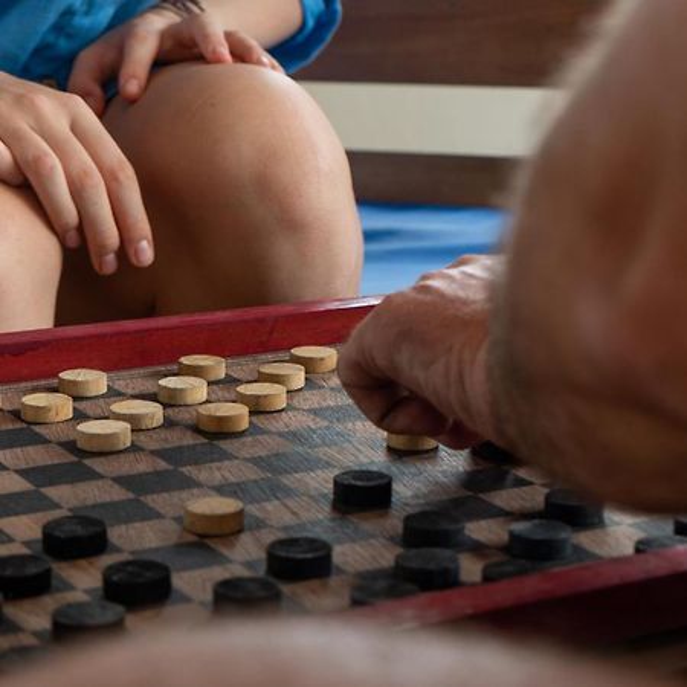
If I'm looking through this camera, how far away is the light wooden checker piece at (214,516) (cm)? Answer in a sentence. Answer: From the look of it, the light wooden checker piece at (214,516) is 102.7 cm from the camera.
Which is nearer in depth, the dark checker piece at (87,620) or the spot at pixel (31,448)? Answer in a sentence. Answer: The nearer to the camera, of the dark checker piece at (87,620) and the spot at pixel (31,448), is the dark checker piece at (87,620).
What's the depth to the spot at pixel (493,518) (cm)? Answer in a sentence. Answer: The range from the camera to the spot at pixel (493,518) is 106.8 cm.
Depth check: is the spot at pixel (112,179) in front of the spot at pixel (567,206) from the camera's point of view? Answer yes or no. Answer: No
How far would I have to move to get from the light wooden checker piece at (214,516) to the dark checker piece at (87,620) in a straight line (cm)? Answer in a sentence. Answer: Between the light wooden checker piece at (214,516) and the dark checker piece at (87,620), the distance is 11.6 cm.
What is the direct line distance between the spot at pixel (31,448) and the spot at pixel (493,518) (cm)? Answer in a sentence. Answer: distance from the spot at pixel (31,448) to the spot at pixel (493,518) is roughly 24.2 cm
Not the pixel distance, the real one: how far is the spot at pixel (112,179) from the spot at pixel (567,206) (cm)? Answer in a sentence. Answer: The distance from the spot at pixel (112,179) to the spot at pixel (567,206) is 66.8 cm.
